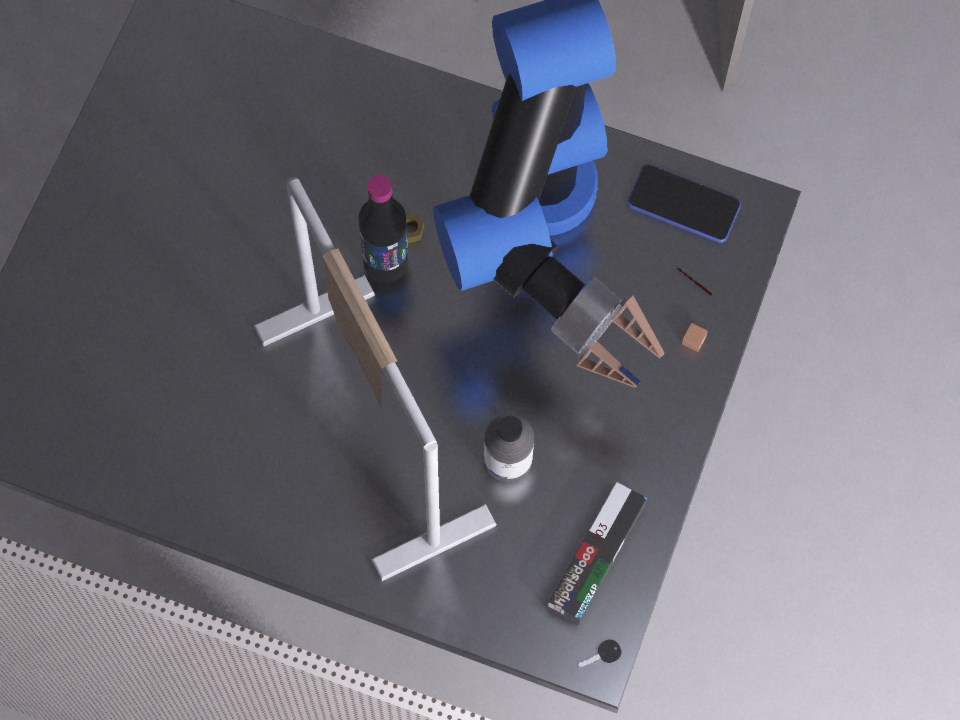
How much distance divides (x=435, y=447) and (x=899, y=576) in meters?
1.258

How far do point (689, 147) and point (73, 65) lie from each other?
3.482ft

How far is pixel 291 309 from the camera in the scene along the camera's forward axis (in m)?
2.769

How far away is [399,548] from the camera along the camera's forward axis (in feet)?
8.707

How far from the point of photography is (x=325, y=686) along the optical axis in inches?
83.85

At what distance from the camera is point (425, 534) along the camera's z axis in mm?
2661

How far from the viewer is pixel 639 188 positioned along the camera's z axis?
2840mm

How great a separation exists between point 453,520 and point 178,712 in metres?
0.418

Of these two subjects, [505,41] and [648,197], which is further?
[648,197]

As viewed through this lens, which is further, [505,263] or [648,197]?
[648,197]

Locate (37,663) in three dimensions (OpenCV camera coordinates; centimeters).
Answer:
(-56.4, 38.7, 270.4)

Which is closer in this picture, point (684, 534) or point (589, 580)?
point (589, 580)

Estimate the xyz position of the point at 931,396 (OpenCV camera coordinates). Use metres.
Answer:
(0.730, 0.059, 3.428)

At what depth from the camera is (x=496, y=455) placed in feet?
8.589

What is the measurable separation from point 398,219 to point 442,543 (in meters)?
0.410

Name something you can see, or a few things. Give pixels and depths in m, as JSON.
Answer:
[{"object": "nut", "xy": [418, 224], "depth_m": 2.808}, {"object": "key", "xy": [605, 653], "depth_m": 2.617}]

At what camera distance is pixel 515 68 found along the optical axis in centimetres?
246.1

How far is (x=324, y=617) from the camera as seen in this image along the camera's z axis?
3287mm
